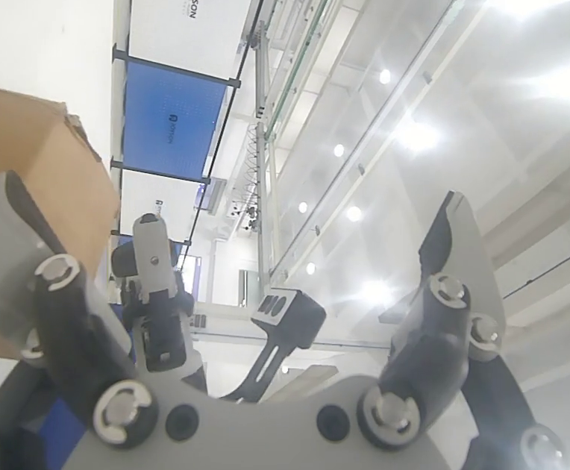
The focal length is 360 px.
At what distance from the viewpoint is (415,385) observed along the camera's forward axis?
0.073 metres

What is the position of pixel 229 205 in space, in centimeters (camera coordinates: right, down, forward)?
(-107.2, -56.8, 689.6)

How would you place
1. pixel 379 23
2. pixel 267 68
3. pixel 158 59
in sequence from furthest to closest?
pixel 267 68, pixel 379 23, pixel 158 59

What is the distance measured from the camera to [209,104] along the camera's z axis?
3275 mm

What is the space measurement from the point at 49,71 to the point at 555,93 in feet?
15.677

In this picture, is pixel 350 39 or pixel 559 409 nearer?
pixel 559 409

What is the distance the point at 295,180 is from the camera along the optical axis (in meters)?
6.816

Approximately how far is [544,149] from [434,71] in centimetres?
149.9

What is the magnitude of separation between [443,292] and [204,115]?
3.591 meters

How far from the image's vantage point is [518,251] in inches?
181.21

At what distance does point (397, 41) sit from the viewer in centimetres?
475.1

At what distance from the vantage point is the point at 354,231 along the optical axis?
6.158 m

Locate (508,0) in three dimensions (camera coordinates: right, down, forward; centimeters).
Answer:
(250.7, -257.2, 363.4)

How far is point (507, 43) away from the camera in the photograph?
3.802 meters

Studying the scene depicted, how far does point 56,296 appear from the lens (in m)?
0.077

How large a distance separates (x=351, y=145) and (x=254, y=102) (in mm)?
2034

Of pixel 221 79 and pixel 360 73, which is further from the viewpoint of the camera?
pixel 360 73

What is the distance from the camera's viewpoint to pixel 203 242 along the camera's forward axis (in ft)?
22.433

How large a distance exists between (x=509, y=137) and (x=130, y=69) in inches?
166.17

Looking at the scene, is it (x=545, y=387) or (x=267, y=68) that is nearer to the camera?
(x=545, y=387)

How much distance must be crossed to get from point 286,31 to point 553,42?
3837mm

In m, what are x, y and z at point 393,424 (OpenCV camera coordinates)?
(0.018, 0.031, 0.064)

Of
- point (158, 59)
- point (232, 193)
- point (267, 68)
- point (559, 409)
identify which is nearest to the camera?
point (158, 59)
